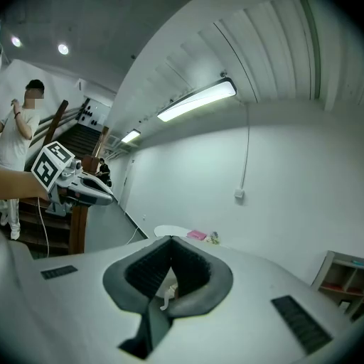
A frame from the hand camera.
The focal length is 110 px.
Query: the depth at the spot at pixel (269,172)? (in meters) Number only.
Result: 0.9
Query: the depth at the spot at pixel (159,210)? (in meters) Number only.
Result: 1.8
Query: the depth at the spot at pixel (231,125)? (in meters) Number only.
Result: 1.3
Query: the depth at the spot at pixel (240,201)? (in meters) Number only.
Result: 1.0
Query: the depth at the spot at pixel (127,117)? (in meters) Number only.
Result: 2.1
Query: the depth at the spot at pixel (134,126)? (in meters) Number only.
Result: 2.5
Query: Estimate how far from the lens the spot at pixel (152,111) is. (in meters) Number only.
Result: 1.8
